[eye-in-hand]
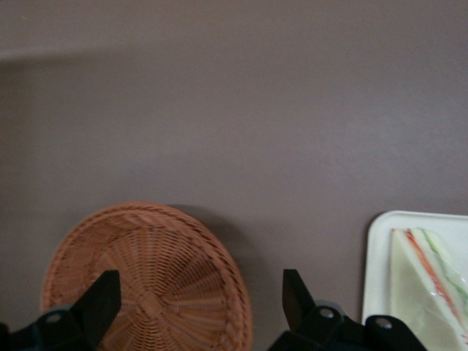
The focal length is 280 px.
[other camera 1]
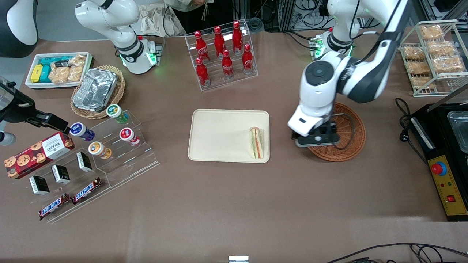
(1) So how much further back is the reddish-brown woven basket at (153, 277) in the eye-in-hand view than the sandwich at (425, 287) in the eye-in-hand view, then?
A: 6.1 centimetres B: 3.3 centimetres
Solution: A
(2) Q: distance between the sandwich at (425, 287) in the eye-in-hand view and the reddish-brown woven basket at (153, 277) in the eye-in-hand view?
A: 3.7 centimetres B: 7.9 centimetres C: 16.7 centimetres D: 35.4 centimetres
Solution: D
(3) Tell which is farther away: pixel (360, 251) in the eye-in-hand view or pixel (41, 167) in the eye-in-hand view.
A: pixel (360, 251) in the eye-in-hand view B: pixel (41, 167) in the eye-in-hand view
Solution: B
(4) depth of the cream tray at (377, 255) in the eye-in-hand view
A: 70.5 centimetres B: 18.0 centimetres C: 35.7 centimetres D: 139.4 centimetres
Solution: C
